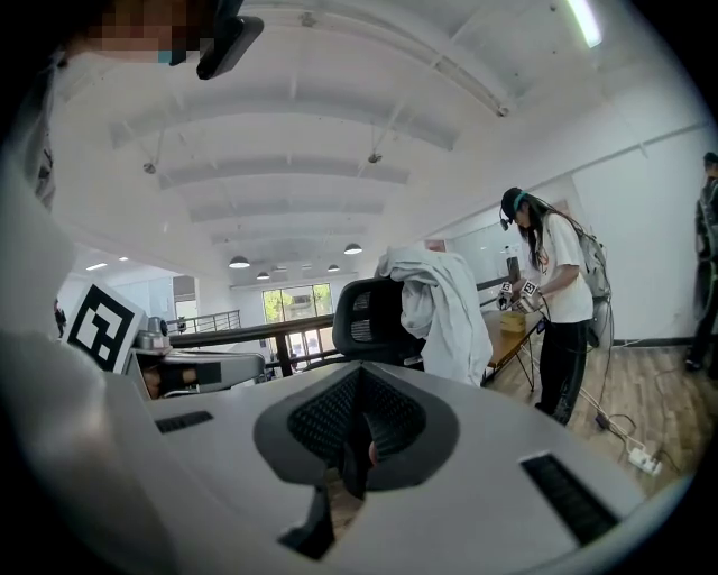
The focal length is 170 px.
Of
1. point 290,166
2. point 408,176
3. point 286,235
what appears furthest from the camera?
point 286,235

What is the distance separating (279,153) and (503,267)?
5588mm

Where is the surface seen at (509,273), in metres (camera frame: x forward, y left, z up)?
(2.132, -2.291, 0.162)

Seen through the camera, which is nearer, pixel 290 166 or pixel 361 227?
pixel 290 166

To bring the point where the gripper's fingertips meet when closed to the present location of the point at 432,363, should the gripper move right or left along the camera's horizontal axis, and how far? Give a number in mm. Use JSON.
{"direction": "right", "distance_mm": 108}

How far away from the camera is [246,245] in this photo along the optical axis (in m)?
5.29

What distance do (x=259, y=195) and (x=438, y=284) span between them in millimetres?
4842

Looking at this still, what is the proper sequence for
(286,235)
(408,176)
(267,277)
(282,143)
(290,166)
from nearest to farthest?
(282,143), (290,166), (408,176), (286,235), (267,277)

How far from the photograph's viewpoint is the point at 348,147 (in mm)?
2751

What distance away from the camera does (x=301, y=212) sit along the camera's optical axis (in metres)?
4.54

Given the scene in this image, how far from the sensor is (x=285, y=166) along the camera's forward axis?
2.93 metres

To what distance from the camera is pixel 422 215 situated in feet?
12.73

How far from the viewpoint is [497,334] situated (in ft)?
2.94

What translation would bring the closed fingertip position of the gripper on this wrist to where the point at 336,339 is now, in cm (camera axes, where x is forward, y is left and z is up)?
(26.0, 4.9, -7.1)

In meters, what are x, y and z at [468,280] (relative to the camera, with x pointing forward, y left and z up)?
(0.252, -0.176, 0.006)

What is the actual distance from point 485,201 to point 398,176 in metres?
2.19

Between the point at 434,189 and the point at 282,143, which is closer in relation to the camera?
the point at 282,143

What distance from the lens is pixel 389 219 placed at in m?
5.16

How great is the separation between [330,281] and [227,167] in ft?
17.72

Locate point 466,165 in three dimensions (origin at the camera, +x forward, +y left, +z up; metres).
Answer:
(2.475, -1.937, 2.182)

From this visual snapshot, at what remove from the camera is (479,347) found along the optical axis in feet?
0.70

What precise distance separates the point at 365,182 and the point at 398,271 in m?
4.43

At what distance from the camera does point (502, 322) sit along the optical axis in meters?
0.97

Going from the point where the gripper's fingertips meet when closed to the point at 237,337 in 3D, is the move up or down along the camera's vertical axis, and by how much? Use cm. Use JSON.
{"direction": "down", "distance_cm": 25.5}

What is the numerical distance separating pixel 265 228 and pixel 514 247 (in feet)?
22.67

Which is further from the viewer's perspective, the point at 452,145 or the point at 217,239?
the point at 217,239

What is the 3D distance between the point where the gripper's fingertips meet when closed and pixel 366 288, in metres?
0.28
